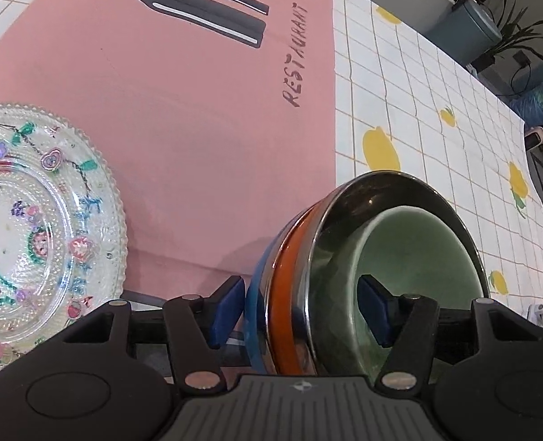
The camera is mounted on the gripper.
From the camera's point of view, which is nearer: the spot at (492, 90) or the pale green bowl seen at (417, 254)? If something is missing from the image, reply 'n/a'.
the pale green bowl seen at (417, 254)
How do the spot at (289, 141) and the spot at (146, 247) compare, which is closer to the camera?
the spot at (146, 247)
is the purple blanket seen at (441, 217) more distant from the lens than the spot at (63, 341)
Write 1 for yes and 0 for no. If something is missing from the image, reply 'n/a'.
n/a
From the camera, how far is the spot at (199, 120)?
roughly 0.207 meters
